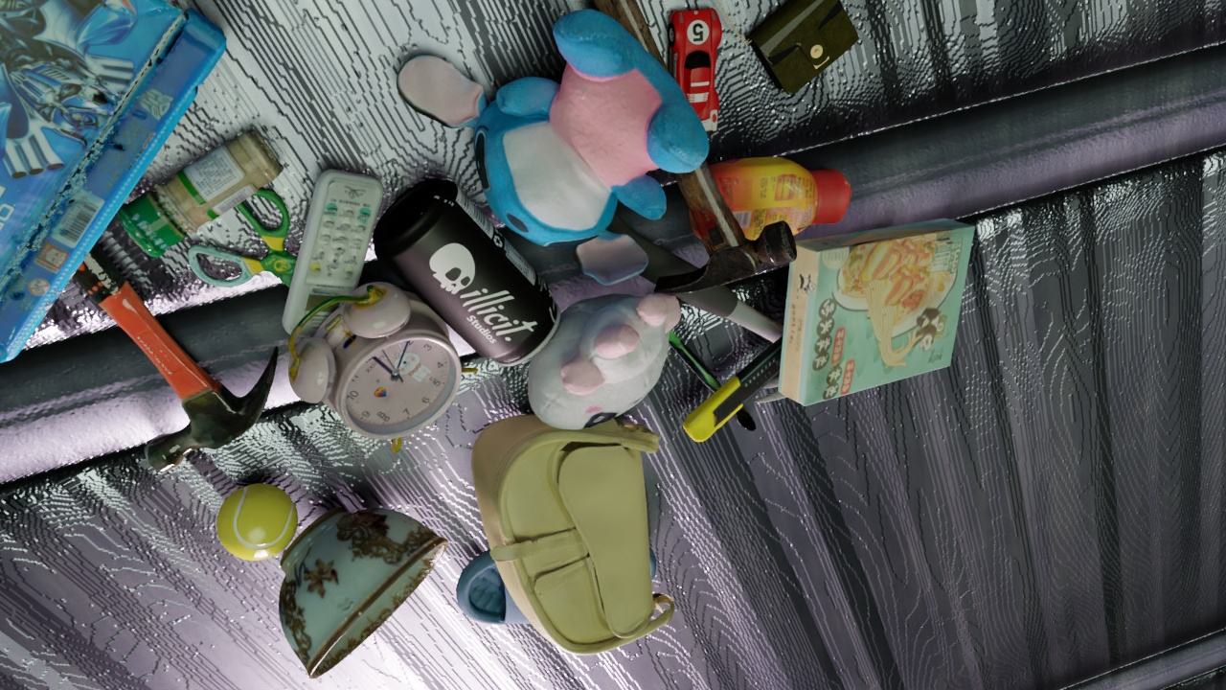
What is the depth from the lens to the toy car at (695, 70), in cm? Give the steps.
Edge pixels: (705, 8), (708, 132)
True span across the line of sight: about 9.6 cm
Span in pixels = sqrt((708 - 705)^2 + (132 - 8)^2) = 124 px
Focal length: about 880 px
Distance = focal length * true span / span in pixels = 880 * 9.6 / 124 = 68.1 cm
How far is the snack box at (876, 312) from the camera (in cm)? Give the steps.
Edge pixels: (784, 309), (961, 309)
True span across the line of sight: about 16.1 cm
Span in pixels = 961 - 784 = 177 px
Distance = focal length * true span / span in pixels = 880 * 16.1 / 177 = 80.0 cm
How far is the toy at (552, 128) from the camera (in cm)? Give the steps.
Edge pixels: (432, 55), (580, 242)
True span across the line of sight: about 17.0 cm
Span in pixels = sqrt((580 - 432)^2 + (242 - 55)^2) = 238 px
Distance = focal length * true span / span in pixels = 880 * 17.0 / 238 = 62.9 cm
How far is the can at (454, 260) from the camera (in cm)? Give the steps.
Edge pixels: (396, 198), (543, 346)
True span across the line of sight: about 16.3 cm
Span in pixels = sqrt((543 - 396)^2 + (346 - 198)^2) = 209 px
Distance = focal length * true span / span in pixels = 880 * 16.3 / 209 = 68.6 cm
